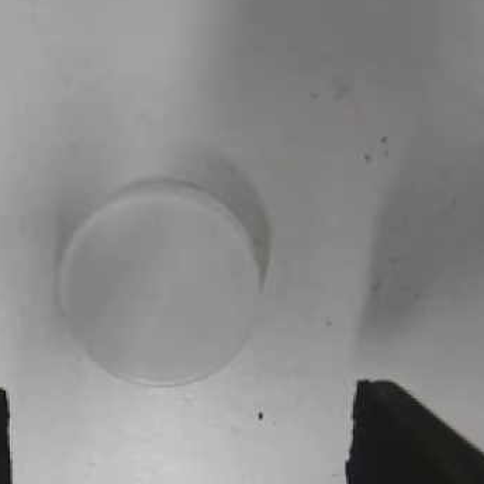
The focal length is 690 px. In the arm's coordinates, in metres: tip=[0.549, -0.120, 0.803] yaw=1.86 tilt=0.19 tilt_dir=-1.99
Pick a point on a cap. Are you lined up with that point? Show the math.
Cap: pixel (162, 282)
Where the gripper would land: (194, 385)
Gap right in the image ≈ -0.007 m
Gap up in the image ≈ 0.020 m
Image right, in the arm's axes = (cos(yaw), sin(yaw)) = (cos(1.86), sin(1.86)) = (-0.285, 0.958)
Image up, in the arm's axes = (-sin(yaw), cos(yaw)) = (-0.958, -0.285)
Move = gap right × image right + gap up × image up = -0.007 × (-0.285, 0.958) + 0.020 × (-0.958, -0.285) = (-0.017, -0.012) m
Target = tip + move = (0.549, -0.120) + (-0.017, -0.012) = (0.532, -0.132) m
Length of the move = √((-0.017)² + (-0.012)²) = 0.021 m
Lined up (within 0.02 m)? 0.021 ≥ 0.02, so no
